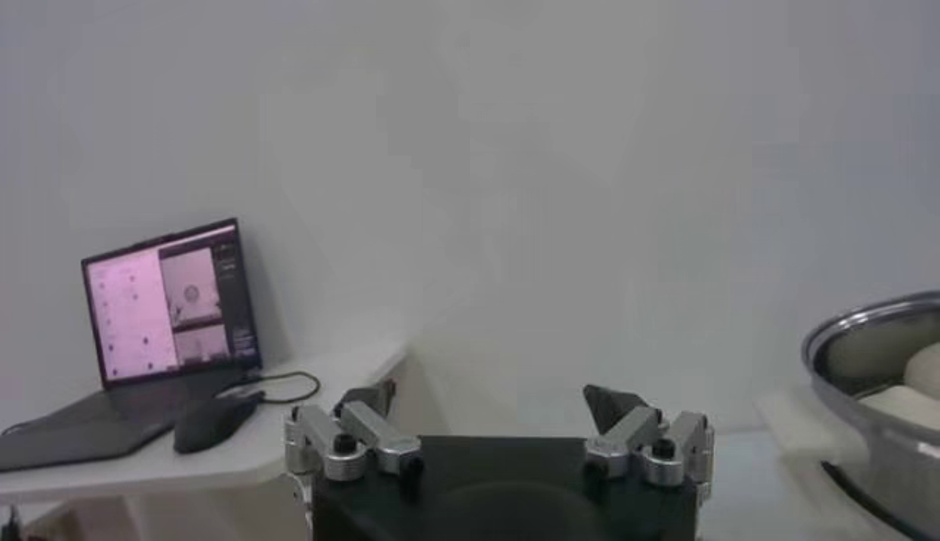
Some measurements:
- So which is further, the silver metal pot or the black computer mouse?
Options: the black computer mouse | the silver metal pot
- the black computer mouse
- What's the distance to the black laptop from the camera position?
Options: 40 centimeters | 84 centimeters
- 84 centimeters
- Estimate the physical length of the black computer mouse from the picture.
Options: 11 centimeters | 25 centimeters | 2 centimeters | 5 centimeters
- 11 centimeters
